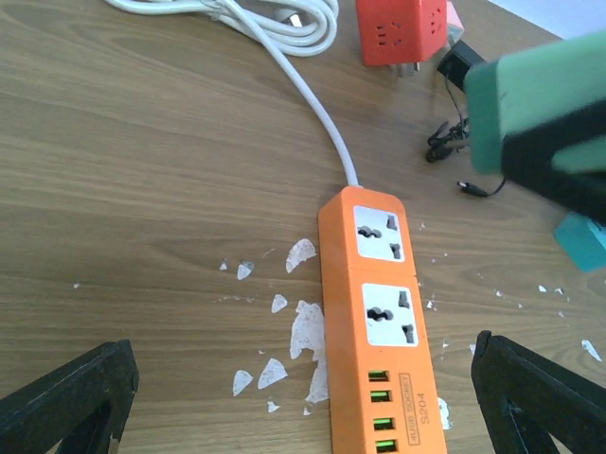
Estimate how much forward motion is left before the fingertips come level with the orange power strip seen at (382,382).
approx. 64 mm
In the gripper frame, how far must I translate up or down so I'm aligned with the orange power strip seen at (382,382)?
77 mm down
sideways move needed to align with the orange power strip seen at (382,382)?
40 mm to the right
